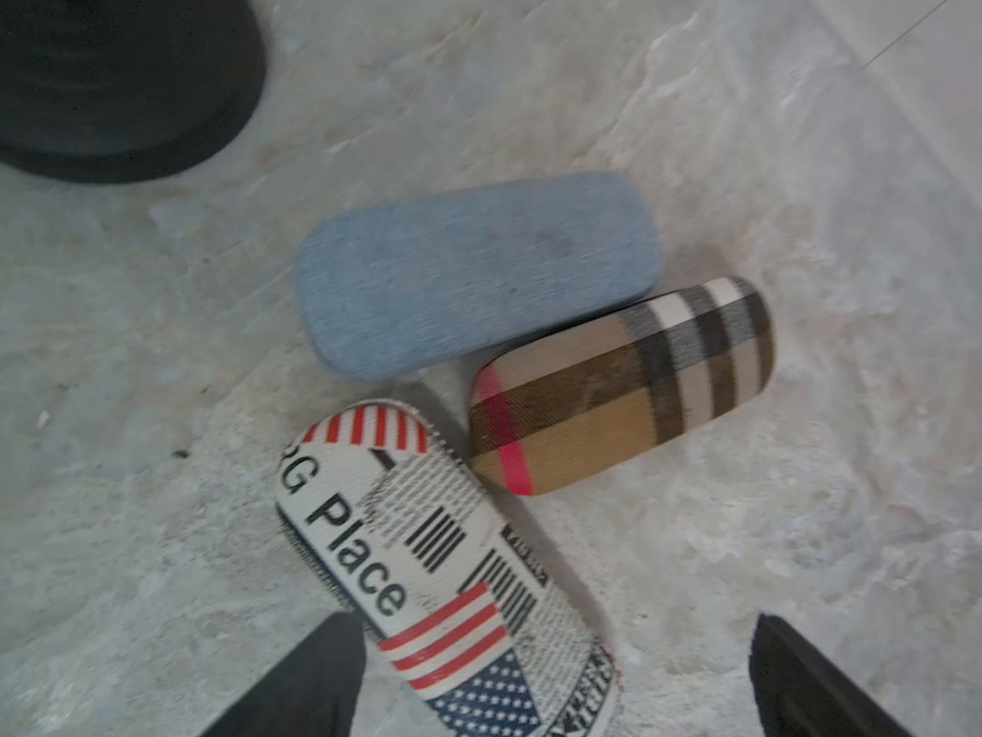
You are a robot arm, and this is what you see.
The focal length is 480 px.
1. Need the vertical delta between the gripper's pointing axis and the blue fabric case at column 482, row 274 in gripper coordinates. (Unit: cm) A rough figure will do. Tell me briefly.
3 centimeters up in the wrist view.
2. What's the horizontal offset of the newsprint case at column 444, row 573 from the tool tip in this view, in cm? A rough figure will do. Tell me briefly.
It comes to 4 centimeters to the left.
3. gap between jaw tips and the tan plaid case at column 621, row 388, in cm? A rough figure will do. Reply in plain English.
Around 11 centimeters to the tan plaid case at column 621, row 388.
4. left or right for the blue fabric case at column 482, row 274
Tell me briefly.
I'd say left.
